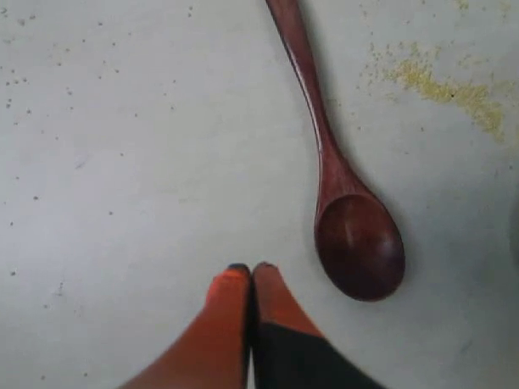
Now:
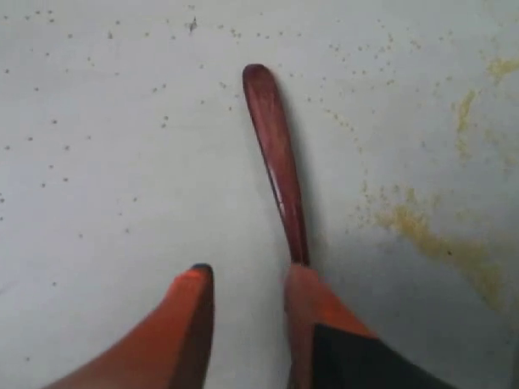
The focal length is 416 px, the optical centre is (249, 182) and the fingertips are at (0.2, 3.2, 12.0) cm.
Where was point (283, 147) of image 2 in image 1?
[294, 18]
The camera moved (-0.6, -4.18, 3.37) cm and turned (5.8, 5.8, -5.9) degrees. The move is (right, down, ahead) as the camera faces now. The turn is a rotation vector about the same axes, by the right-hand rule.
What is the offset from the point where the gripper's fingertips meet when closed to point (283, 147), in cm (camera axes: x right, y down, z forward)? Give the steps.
In image 1: (294, 18)
Lens distortion: small
Without the rotation = (294, 18) rotated by (-5.8, -5.8, 5.9) degrees = (265, 69)
Disparity in y = 69 - 147 = -78 px
Pixels from centre = 69 - 182 = -113 px
Depth = (focal length · move down - pixels from centre · move ahead) / disparity = (416 · (-4.18) - (-113) · 3.37) / (-78) = (-1738.88 - (-380.81)) / (-78) = -1358.07 / (-78) = 17.4 cm
Right of the camera = (x - centre x) · depth / focal length = (283 - 249) · 17.4 / 416 = 1.4 cm
Down from the camera = (y - centre y) · depth / focal length = (147 - 182) · 17.4 / 416 = -1.5 cm
From the fingertips = (right, down, depth) - fingertips = (1.4, -1.5, 17.4) - (0.2, 3.2, 12.0) = (1.2, -4.7, 5.4) cm
Is that point where the fingertips would close? no
